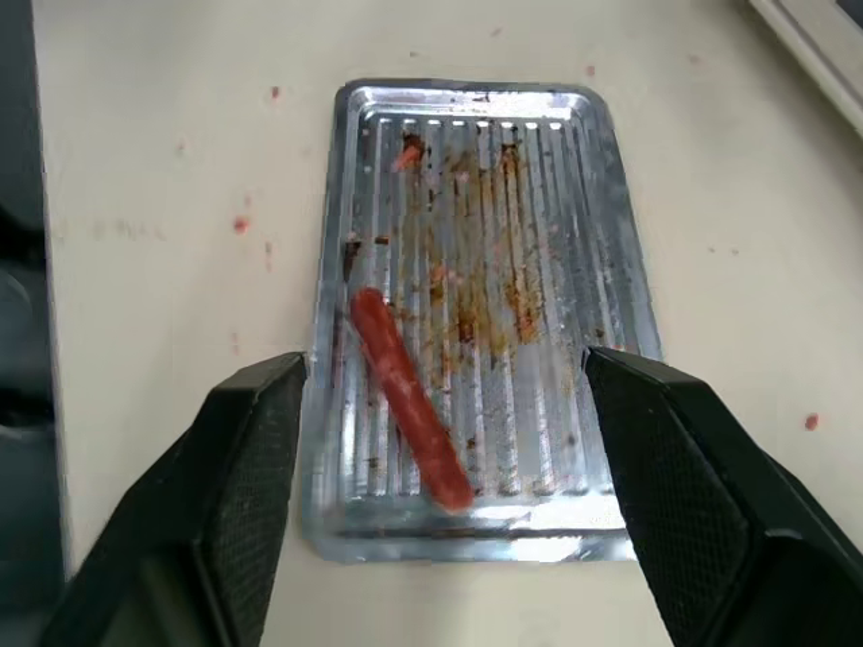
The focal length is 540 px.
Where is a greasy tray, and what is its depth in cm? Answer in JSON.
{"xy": [478, 196], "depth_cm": 25.0}
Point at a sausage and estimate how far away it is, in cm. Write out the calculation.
Pixel: (441, 472)
Edge pixels: (358, 290), (459, 509)
Size in pixels = √((459 − 358)² + (509 − 290)²) = 241 px
True size ≈ 9.2 cm
Depth = focal length × true size ÷ size in pixels = 540 × 9.2 ÷ 241 = 20.6 cm
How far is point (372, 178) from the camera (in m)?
0.25
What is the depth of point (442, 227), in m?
0.24
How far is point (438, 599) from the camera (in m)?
0.18
